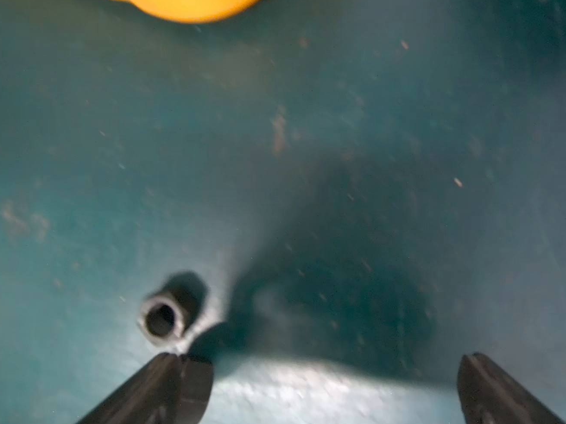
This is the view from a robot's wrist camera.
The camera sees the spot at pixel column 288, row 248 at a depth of 114 millimetres.
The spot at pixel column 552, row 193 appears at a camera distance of 97 millimetres.
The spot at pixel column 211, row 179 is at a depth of 118 millimetres.
